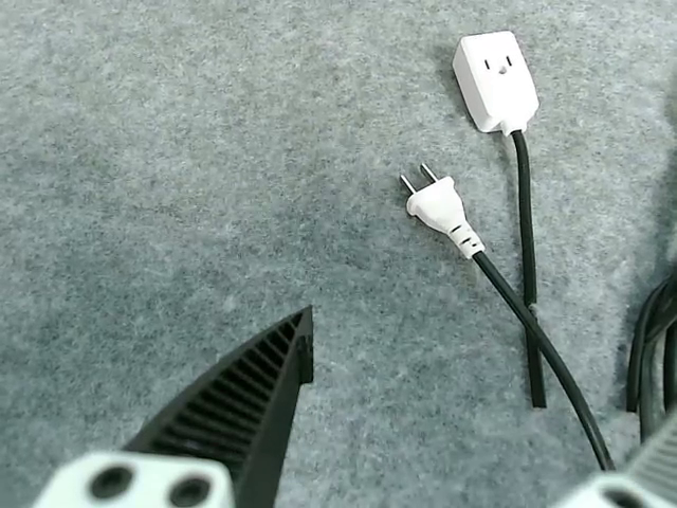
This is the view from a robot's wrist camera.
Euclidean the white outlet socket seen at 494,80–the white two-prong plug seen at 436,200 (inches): 2.9
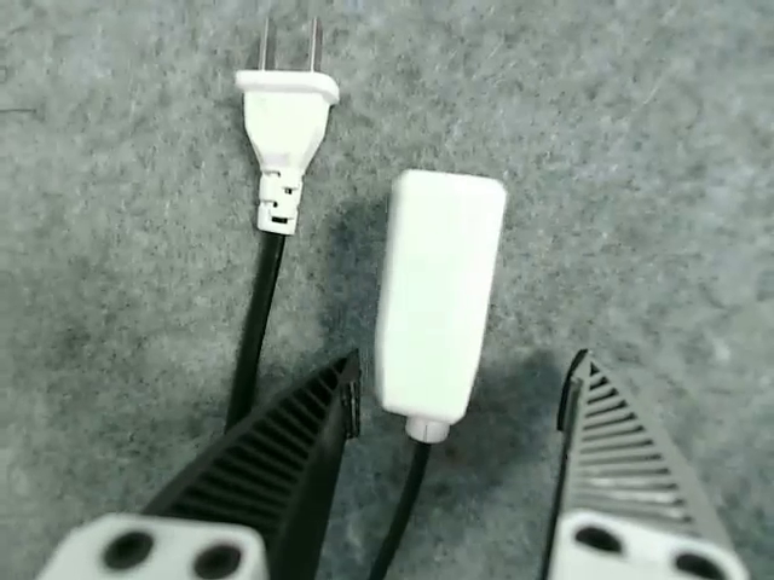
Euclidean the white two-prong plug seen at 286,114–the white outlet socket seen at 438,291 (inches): 2.4
